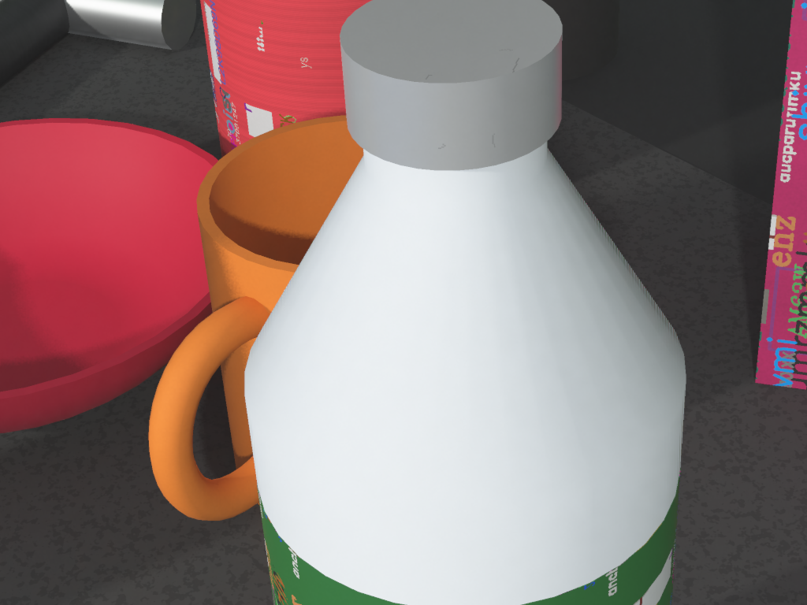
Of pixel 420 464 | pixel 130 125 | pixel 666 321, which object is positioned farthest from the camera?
pixel 130 125

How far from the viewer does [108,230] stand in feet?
1.662

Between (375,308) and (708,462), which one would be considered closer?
(375,308)

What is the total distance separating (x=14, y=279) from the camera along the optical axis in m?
0.501

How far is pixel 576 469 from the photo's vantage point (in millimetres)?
224

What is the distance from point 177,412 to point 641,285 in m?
0.143

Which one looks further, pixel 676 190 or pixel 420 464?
pixel 676 190

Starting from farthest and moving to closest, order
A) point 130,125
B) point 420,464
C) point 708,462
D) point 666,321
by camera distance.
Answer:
point 130,125 > point 708,462 > point 666,321 > point 420,464

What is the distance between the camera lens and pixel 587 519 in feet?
0.749

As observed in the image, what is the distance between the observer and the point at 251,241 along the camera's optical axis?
0.419 m

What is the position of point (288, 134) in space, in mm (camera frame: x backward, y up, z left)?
(-412, 43, 30)

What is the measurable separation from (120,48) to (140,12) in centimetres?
2.4

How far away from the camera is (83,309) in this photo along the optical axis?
0.485 metres

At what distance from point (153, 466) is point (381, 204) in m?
0.161

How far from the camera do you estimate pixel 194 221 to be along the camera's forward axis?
1.604 feet

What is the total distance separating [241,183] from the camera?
1.337ft

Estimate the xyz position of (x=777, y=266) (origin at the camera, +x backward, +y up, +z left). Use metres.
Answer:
(-0.422, 0.009, -0.098)

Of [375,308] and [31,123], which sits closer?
[375,308]

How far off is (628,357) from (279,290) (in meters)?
0.147

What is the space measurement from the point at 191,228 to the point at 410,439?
0.913ft

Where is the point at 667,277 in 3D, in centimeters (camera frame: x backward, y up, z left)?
(-49.0, 0.8, -8.1)

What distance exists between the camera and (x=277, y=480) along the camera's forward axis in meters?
0.239
